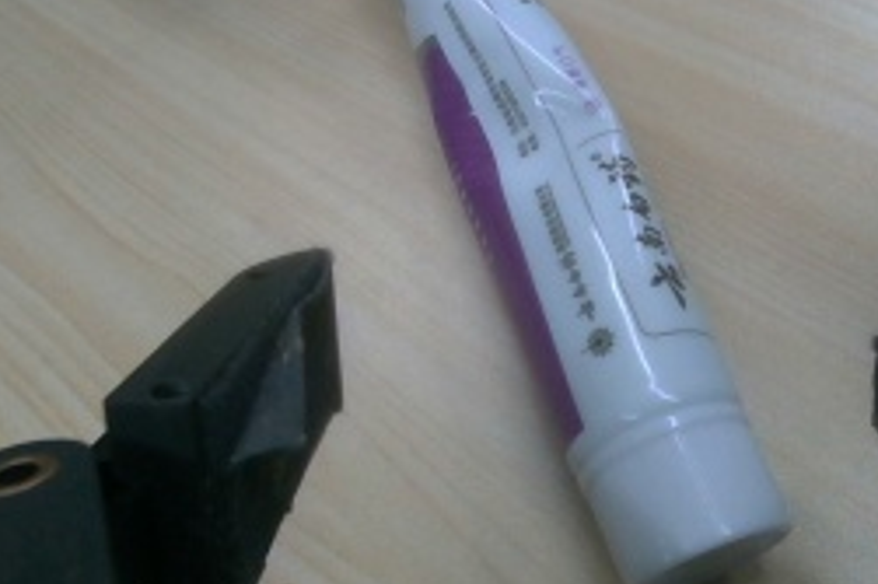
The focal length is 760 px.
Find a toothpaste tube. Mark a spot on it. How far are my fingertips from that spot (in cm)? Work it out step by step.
Where the fingertips would meet: at (597, 285), depth ~ 11.2 cm
Toothpaste tube: at (683, 498), depth ~ 11.1 cm
Ahead = object depth - fingertip depth = 11.1 - 11.2 = -0.1 cm
Right of the fingertips ~ 1.3 cm
Down from the fingertips ~ 3.1 cm
Total distance = sqrt(ahead**2 + right**2 + down**2) = sqrt((-0.1)**2 + 1.3**2 + 3.1**2) = 3.4 cm
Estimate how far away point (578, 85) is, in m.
0.15
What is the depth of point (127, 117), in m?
0.20
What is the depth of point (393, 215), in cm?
17.6
